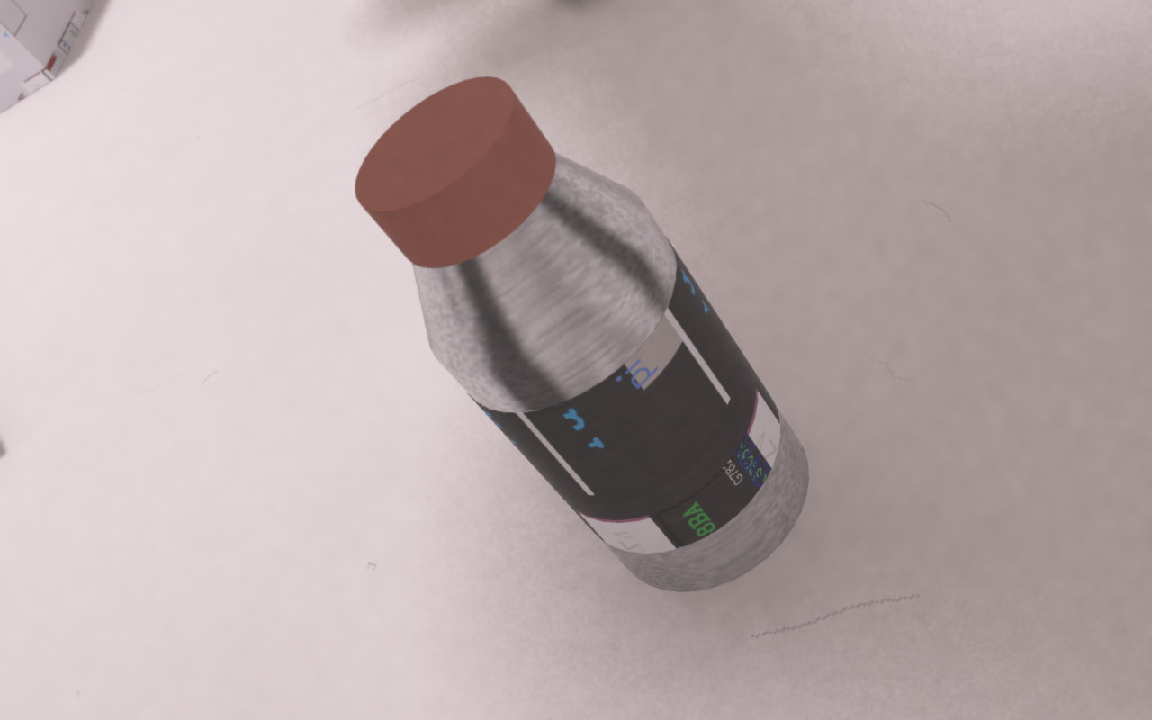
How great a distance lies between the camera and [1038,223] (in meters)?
0.254

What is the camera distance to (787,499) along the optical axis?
23.3 cm

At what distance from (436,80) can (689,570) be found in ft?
0.896

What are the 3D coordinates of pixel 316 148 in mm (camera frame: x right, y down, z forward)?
(-101, -82, 468)

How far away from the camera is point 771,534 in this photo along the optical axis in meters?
0.232

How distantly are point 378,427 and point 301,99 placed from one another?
229mm

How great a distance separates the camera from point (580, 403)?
0.199 m

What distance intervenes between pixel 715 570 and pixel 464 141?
0.098 m

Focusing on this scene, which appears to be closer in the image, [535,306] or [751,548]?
[535,306]

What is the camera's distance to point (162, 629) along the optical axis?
1.047 feet

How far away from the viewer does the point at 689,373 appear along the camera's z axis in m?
0.207

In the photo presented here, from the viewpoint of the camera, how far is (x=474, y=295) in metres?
0.191

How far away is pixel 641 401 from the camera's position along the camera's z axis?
203 millimetres

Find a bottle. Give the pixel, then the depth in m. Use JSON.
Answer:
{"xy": [585, 339], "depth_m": 0.192}

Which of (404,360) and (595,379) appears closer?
(595,379)

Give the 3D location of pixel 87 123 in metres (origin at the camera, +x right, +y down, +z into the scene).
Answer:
(-0.259, -0.125, 0.638)

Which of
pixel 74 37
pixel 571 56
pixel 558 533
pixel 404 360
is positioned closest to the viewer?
pixel 558 533

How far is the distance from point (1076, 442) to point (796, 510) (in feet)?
0.173
